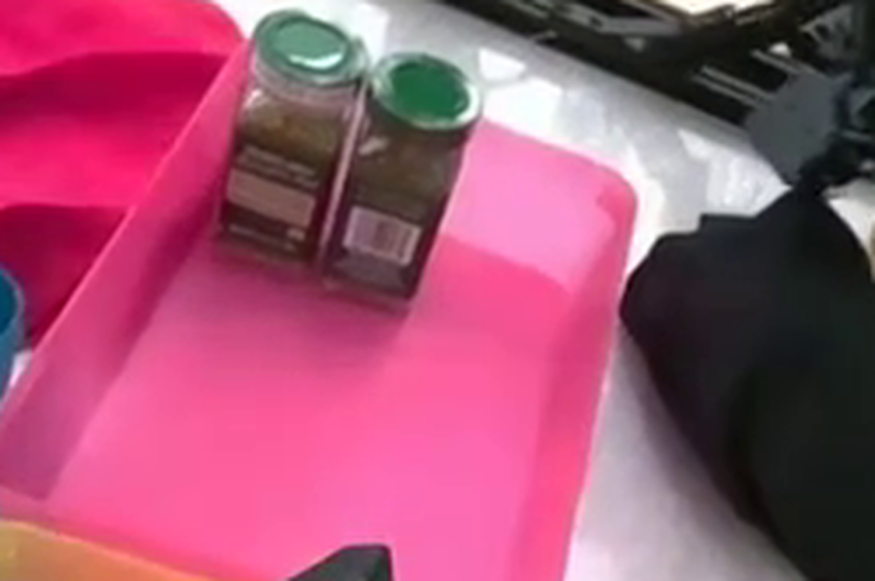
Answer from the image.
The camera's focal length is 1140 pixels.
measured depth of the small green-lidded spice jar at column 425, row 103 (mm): 438
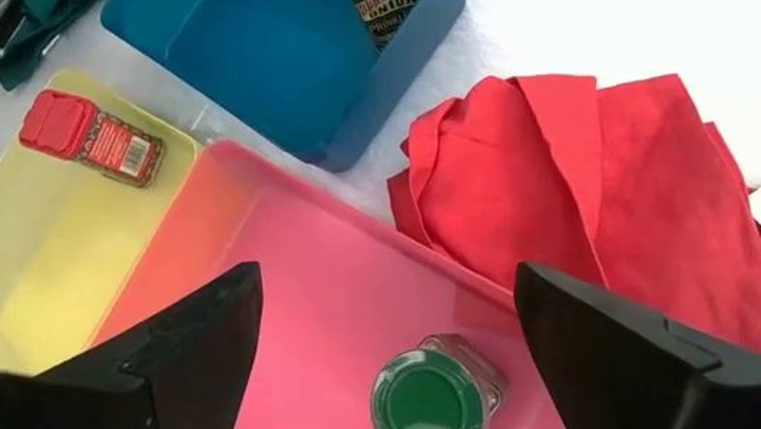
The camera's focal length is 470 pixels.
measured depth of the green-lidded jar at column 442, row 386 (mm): 178
